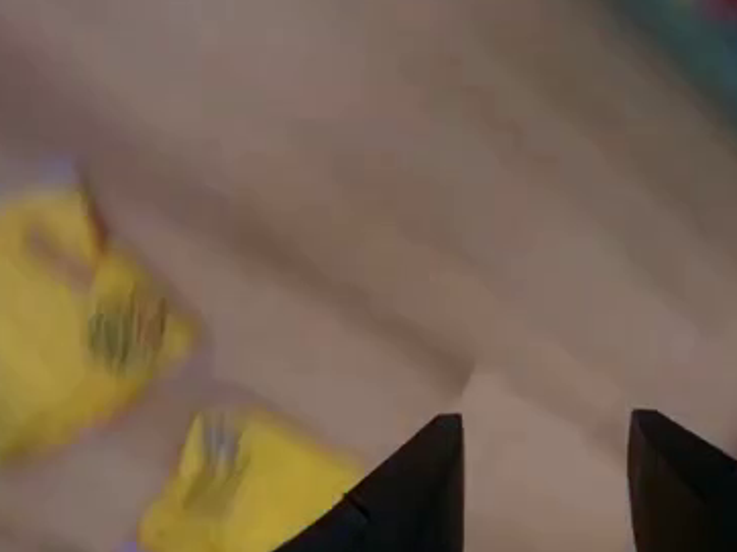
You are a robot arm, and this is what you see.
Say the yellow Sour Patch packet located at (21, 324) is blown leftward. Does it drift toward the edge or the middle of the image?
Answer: the edge
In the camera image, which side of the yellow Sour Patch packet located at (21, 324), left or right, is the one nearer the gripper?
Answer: right
